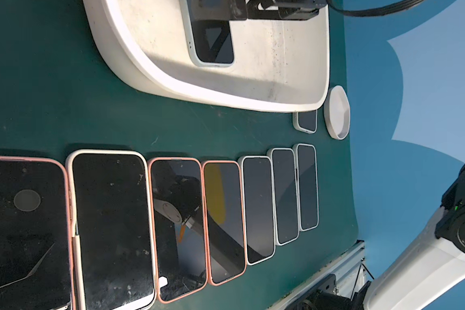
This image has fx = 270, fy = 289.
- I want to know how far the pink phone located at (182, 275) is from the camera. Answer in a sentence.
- The pink phone located at (182, 275) appears at a camera distance of 0.314 m.
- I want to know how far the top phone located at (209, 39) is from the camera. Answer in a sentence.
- The top phone located at (209, 39) appears at a camera distance of 0.333 m.
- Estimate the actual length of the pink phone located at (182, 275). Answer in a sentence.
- The object referred to as the pink phone located at (182, 275) is roughly 0.150 m long.
